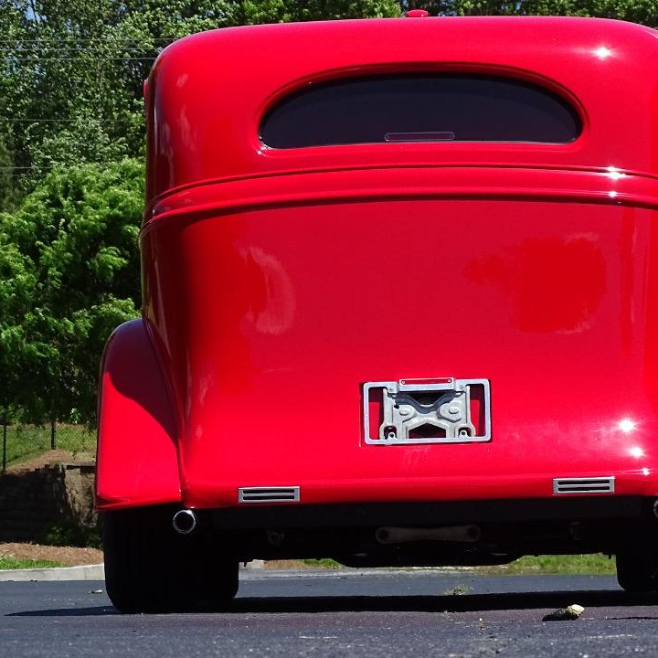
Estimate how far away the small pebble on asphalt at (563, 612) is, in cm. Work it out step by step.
Edge pixels: (544, 615), (583, 613)
Physical size ≈ 16.0 cm
Apparent size = √((583 − 544)² + (615 − 613)²) = 39 px
Focal length ≈ 1640 px
Depth = focal length × physical size / apparent size = 1640 × 16.0 / 39 = 672.8 cm
